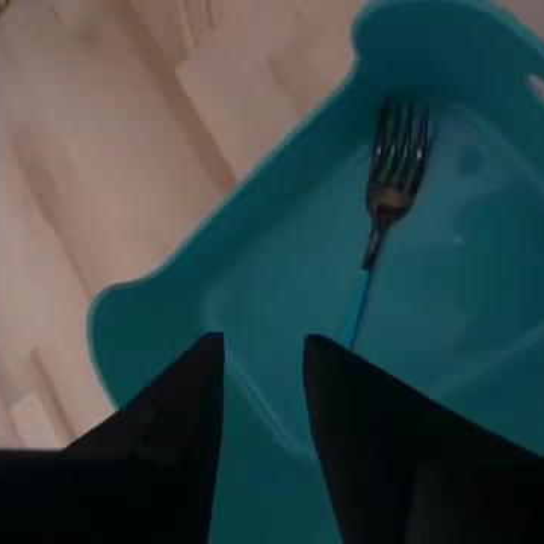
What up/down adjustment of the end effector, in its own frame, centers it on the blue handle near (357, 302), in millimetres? You'd move 39 millimetres down.
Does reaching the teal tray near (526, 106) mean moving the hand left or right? Easy: right.
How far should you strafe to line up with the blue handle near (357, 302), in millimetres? 53 millimetres to the right, approximately.
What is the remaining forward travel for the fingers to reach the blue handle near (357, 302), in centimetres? 12.5 centimetres in the pointing direction.
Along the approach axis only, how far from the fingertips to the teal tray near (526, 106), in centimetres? 8.5 centimetres or so.
